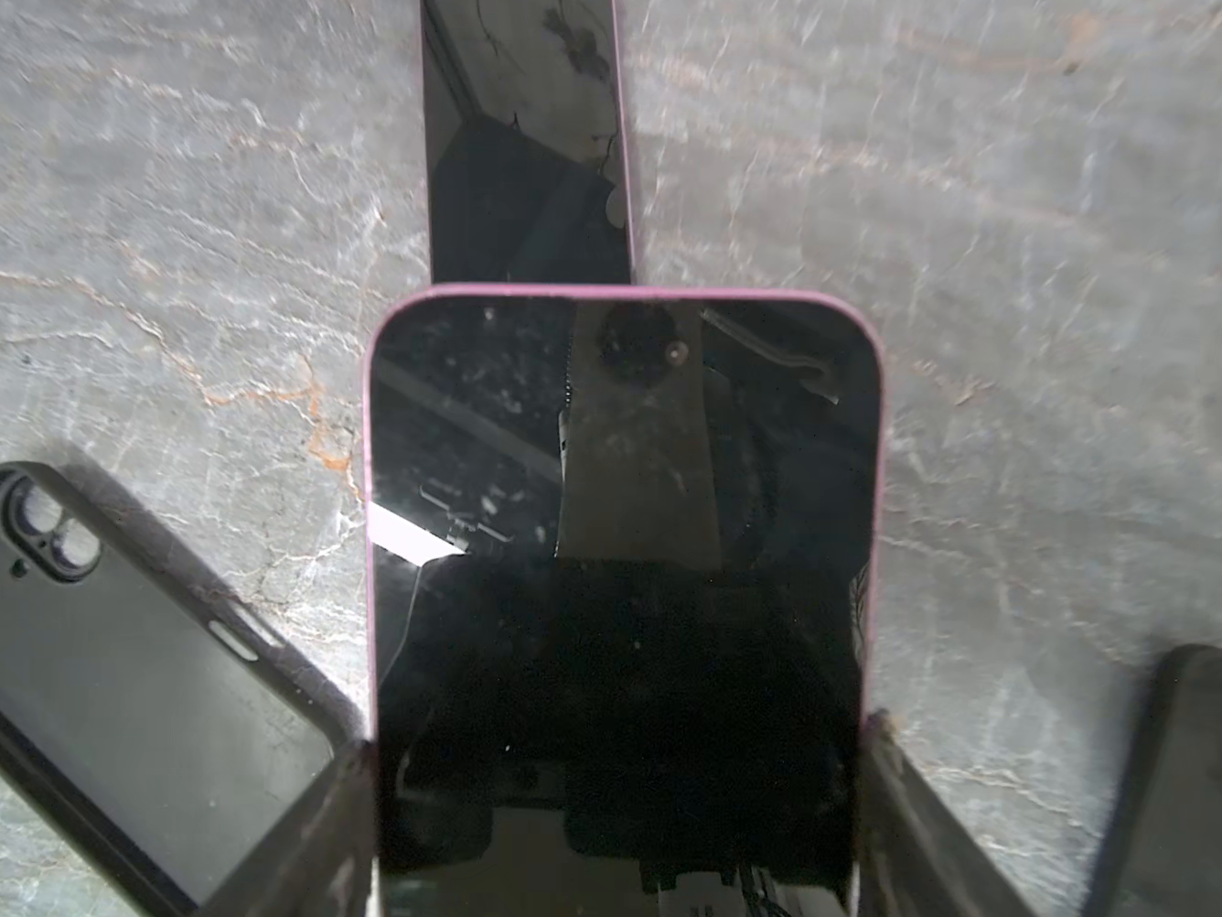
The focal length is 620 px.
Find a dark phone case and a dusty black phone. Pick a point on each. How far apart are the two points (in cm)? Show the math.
Dark phone case: pixel (119, 592), depth ≈ 20.8 cm
Dusty black phone: pixel (527, 142), depth ≈ 21.7 cm
Difference in the image plane ≈ 19.9 cm
Depth difference = 21.7 − 20.8 = 0.9 cm
Straight-line distance = √(difference in the image plane² + depth difference²) = √(19.9² + 0.9²) = 19.9 cm
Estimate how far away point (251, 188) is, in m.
0.227
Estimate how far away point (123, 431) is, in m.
0.216
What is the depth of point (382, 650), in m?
0.087
